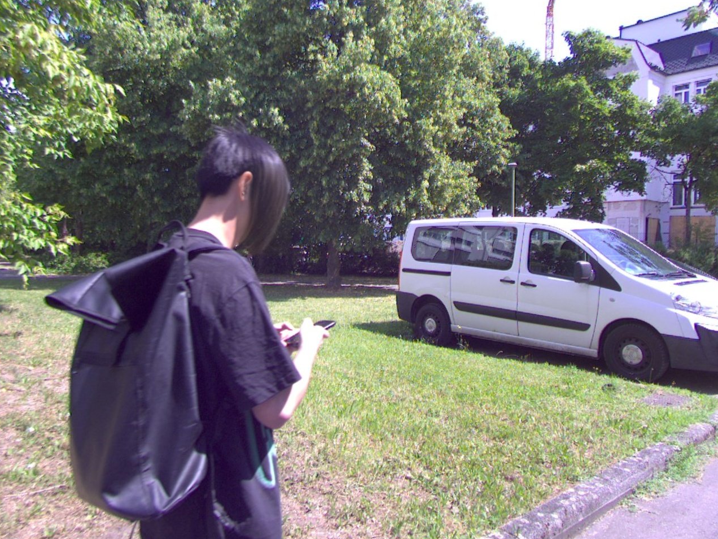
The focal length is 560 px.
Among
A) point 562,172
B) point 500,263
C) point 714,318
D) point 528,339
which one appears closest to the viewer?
point 714,318

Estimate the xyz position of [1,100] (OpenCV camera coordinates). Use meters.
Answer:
(-3.13, -1.42, 4.71)

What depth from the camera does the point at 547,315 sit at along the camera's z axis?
23.9 ft

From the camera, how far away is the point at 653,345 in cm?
640

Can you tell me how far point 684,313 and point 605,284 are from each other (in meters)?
0.85

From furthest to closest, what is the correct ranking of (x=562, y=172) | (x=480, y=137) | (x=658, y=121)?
1. (x=480, y=137)
2. (x=562, y=172)
3. (x=658, y=121)

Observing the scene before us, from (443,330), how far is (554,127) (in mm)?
19207

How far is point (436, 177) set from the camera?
51.8 feet

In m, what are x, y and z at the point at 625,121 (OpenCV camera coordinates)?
(10.35, -5.57, 22.26)

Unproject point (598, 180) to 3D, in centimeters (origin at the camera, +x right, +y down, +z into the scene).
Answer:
(891, -320, 2129)

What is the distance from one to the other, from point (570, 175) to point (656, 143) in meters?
3.15

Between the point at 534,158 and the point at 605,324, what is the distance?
59.2 feet

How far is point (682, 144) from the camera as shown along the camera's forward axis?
19668 millimetres

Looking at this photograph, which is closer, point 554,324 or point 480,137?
point 554,324

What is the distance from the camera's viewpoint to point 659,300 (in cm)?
635

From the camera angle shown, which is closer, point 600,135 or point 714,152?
point 714,152

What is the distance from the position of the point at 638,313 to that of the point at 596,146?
20.7 metres

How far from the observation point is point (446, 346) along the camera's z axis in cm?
862

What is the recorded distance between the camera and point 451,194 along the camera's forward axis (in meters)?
16.8

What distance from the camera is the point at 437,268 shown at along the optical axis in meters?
8.68

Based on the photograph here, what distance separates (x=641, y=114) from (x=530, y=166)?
14.8 ft

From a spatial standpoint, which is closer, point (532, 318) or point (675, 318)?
point (675, 318)

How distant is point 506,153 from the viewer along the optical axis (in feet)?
75.6
